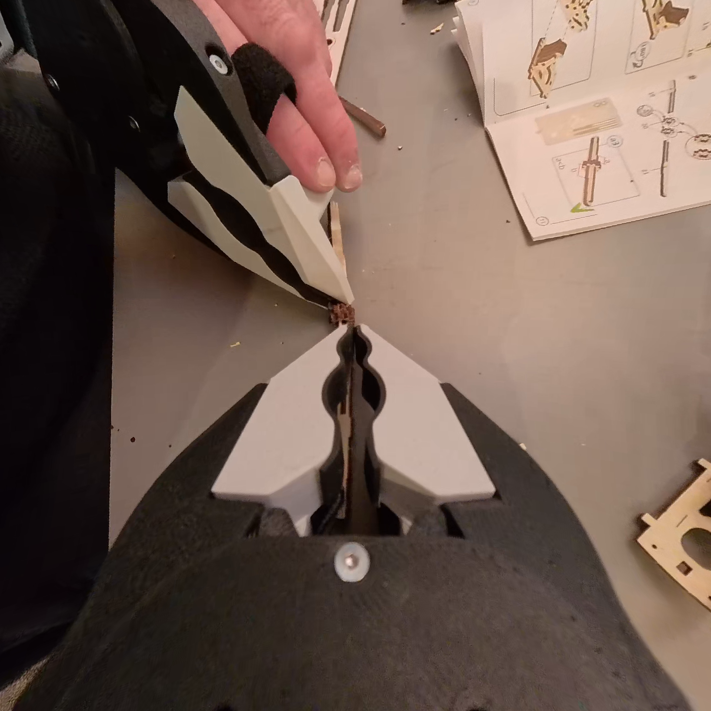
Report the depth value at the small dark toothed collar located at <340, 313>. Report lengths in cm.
15.5 cm
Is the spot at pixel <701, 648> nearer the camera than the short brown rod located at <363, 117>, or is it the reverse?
the spot at pixel <701, 648>
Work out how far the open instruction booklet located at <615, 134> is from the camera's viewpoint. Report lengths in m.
0.169 m
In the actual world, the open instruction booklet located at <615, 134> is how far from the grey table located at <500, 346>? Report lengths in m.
0.143 m
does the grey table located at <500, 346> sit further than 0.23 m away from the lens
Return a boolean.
false
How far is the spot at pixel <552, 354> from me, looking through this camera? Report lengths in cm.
14.4 cm
